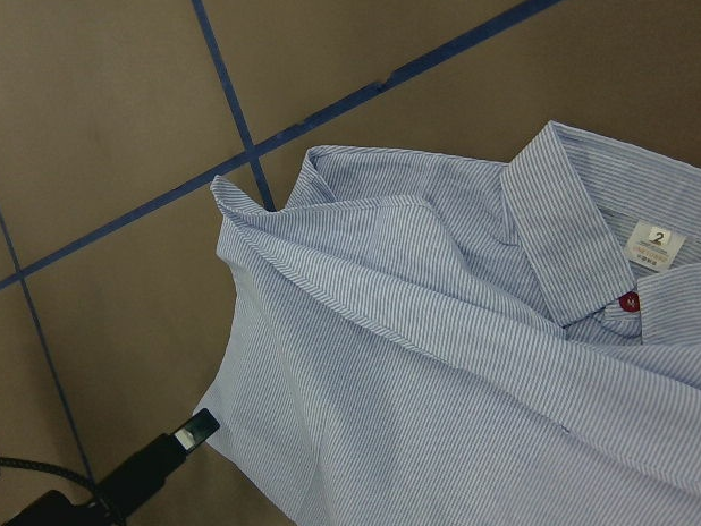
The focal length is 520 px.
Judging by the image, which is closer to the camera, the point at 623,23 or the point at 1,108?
the point at 623,23

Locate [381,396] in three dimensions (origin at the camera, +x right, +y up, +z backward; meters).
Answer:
(0.024, -0.103, -0.407)

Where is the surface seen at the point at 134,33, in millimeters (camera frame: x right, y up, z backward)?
(-194, 206, -469)

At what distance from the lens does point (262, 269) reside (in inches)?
16.76

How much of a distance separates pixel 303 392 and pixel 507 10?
315 mm

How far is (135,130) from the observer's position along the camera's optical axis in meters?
0.489

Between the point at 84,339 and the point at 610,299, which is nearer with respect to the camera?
the point at 610,299

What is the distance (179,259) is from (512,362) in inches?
12.25

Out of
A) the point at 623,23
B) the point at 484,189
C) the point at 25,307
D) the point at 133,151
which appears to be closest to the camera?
the point at 623,23

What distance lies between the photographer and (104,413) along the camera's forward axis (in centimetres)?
59.6

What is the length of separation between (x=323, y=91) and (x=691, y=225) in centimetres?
25.2

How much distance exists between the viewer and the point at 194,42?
0.436m

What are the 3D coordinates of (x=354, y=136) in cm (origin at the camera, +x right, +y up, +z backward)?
(0.3, 9.2, -38.0)

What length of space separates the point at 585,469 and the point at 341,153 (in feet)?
0.888

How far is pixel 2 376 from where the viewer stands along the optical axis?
0.692 metres

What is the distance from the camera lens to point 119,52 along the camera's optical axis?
1.581 feet

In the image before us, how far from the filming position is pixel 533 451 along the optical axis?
13.99 inches

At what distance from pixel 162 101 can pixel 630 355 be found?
41.7 cm

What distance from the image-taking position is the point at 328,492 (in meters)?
0.438

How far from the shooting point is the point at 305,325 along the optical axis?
1.363 feet

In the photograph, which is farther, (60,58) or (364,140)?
(60,58)

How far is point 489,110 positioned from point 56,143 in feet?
1.495

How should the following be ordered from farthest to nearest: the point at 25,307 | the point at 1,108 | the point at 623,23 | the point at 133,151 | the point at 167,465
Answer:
the point at 25,307 → the point at 1,108 → the point at 133,151 → the point at 167,465 → the point at 623,23
